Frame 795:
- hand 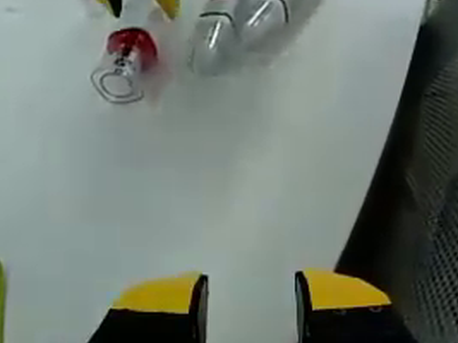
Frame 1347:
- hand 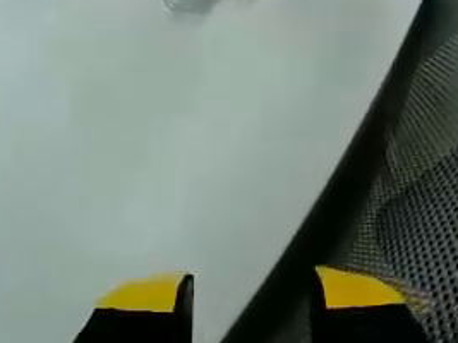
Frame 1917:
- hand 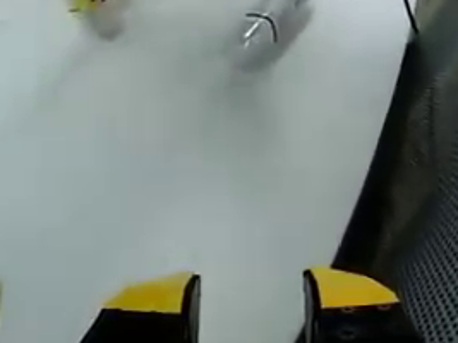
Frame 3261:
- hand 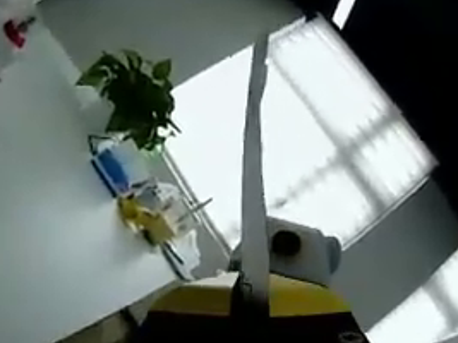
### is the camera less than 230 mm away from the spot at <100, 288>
Nope

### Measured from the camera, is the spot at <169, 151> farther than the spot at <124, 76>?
Yep

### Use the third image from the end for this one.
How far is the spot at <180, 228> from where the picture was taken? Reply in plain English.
Somewhere near 171 mm.

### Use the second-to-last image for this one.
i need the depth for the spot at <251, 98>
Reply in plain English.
Depth: 263 mm.

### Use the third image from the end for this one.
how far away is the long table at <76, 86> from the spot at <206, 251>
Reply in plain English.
roughly 136 mm

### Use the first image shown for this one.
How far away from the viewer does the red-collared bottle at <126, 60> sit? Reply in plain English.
It's roughly 258 mm from the lens.

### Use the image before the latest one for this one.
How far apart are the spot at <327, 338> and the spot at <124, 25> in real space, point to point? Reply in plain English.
It comes to 380 mm.

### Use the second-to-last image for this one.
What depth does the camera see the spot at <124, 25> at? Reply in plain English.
About 370 mm from the camera.

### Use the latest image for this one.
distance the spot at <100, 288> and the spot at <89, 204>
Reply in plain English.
They're about 273 mm apart.

